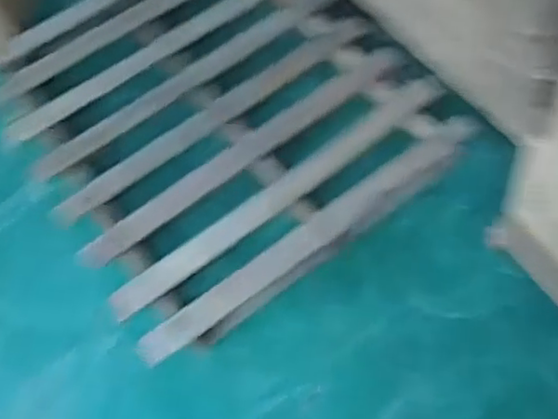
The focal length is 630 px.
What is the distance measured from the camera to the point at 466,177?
1.608 m

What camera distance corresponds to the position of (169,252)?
172.2cm

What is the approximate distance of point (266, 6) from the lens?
2.037m

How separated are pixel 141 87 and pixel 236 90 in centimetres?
30.6

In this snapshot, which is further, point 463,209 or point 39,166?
point 39,166

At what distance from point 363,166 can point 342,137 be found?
104mm

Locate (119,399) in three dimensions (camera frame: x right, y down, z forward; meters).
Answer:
(-0.375, 0.455, 1.625)

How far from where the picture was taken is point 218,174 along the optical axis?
5.835 feet

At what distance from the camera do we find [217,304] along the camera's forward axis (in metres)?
1.660

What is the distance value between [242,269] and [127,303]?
296 mm

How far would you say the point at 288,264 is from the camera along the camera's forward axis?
1.678 m

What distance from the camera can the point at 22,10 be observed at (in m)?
2.328

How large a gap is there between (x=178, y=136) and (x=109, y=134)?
0.221 meters

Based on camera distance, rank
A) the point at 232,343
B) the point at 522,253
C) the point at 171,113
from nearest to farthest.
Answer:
the point at 522,253 < the point at 232,343 < the point at 171,113

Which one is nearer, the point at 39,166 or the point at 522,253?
the point at 522,253

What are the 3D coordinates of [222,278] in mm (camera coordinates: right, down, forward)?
(-137, 175, 1668)

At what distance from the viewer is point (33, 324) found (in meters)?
1.769

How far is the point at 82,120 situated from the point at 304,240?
78.7 cm

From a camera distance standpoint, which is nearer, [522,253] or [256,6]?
[522,253]

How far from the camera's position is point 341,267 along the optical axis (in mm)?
1670

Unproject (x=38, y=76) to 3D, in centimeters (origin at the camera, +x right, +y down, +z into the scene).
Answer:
(-71.2, -40.5, 199.4)

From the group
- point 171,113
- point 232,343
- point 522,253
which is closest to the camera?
point 522,253

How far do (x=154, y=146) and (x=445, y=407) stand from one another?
106.1 centimetres
